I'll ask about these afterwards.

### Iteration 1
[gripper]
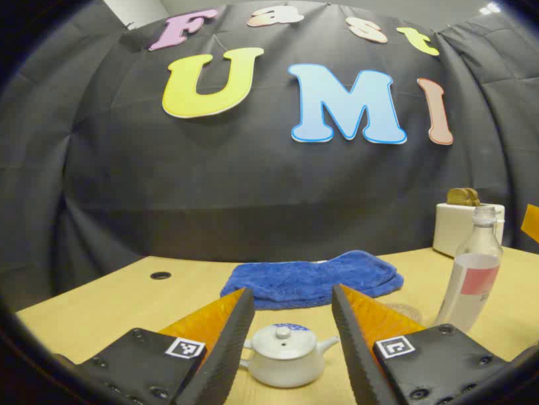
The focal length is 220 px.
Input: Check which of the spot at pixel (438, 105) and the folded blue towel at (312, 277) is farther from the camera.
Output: I'd go with the spot at pixel (438, 105).
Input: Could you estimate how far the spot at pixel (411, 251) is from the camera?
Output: Around 56.1 centimeters.

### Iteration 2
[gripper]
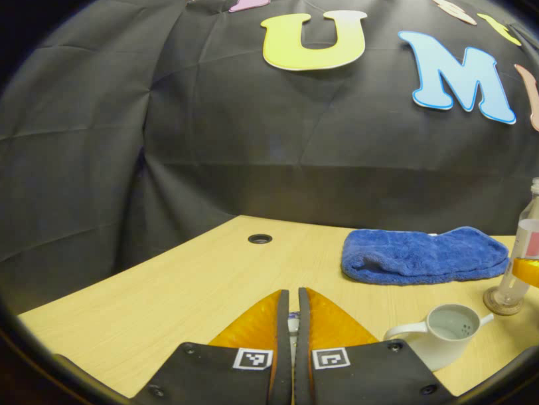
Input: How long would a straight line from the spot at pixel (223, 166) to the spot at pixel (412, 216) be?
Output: Roughly 59.5 centimeters.
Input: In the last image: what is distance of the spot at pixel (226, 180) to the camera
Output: About 66.9 centimeters from the camera.
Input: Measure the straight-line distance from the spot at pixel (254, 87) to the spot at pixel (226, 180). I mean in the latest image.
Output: Looks like 34.4 centimeters.

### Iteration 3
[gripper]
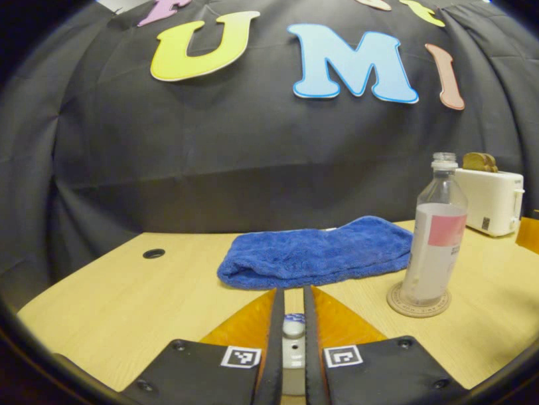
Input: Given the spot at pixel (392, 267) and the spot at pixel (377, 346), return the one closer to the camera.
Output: I'd say the spot at pixel (377, 346).
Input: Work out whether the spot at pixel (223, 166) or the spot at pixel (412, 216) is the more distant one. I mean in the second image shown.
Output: The spot at pixel (223, 166) is farther.
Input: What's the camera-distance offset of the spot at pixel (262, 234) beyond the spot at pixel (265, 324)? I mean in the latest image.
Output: My estimate is 36.5 centimeters.
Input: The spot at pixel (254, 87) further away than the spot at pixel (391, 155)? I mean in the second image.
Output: yep
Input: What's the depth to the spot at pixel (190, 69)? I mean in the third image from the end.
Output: Somewhere near 60.2 centimeters.
